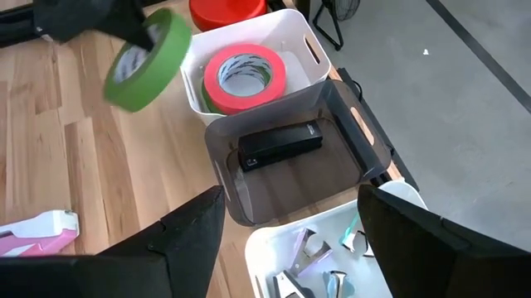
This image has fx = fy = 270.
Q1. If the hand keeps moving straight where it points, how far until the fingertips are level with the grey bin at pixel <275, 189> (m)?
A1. 0.24 m.

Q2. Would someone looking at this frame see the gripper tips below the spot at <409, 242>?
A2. No.

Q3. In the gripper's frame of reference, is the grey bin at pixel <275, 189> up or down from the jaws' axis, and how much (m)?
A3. Down by 0.13 m.

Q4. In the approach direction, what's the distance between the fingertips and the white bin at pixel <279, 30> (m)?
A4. 0.37 m.

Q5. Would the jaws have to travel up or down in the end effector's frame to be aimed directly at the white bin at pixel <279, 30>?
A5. Up.

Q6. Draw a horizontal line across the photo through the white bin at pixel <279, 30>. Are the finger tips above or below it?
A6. Below.

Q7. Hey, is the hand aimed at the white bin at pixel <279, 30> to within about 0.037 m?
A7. No.

